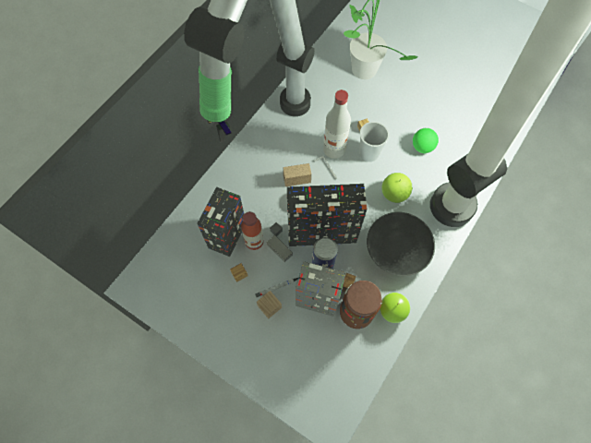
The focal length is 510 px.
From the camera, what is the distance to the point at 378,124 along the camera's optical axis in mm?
1285

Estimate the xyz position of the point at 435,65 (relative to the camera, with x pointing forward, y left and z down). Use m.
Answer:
(1.473, -0.402, -0.450)

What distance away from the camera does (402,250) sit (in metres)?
1.25

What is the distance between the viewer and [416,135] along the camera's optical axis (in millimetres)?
1319

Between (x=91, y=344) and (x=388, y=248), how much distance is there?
1.24m

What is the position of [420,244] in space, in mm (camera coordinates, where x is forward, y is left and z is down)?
(1249, -305, 55)

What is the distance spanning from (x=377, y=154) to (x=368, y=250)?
0.858ft

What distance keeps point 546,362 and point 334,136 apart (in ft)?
4.18

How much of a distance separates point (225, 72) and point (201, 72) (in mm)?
41

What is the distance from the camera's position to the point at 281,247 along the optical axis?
48.56 inches

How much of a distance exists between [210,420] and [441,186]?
3.788 feet

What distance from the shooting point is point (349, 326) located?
116.8 cm

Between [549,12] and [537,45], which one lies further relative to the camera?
[537,45]

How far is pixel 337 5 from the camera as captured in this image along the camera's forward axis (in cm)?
181.0

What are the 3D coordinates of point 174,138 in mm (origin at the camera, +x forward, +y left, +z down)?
(1343, 313, -215)

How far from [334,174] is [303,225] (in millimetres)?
245

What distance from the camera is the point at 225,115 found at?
0.94 m

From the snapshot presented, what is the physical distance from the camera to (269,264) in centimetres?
123.8

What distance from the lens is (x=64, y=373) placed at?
6.133 ft
